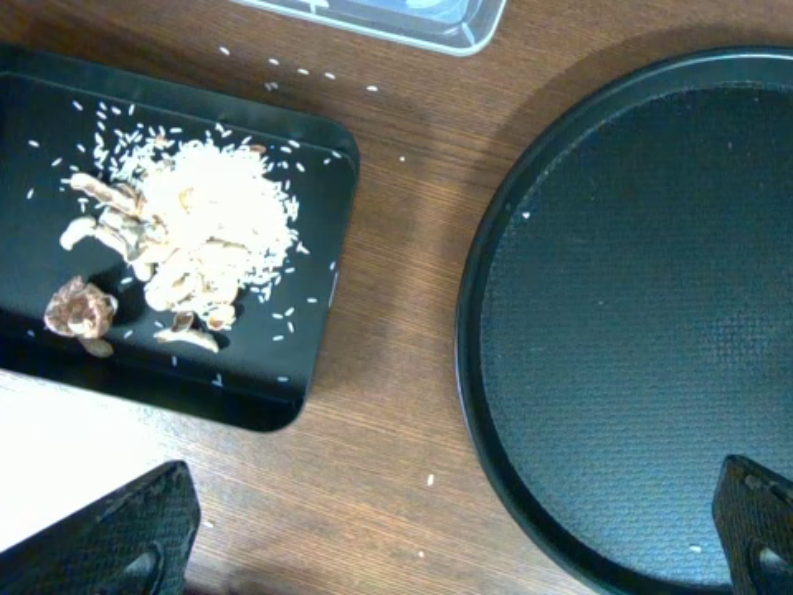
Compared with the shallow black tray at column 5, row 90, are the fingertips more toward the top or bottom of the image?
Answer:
bottom
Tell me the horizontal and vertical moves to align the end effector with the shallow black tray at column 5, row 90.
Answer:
left 29.6 cm / up 4.2 cm
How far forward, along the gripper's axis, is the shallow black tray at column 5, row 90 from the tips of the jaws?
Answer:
about 29.9 cm
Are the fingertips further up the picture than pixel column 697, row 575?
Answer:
yes
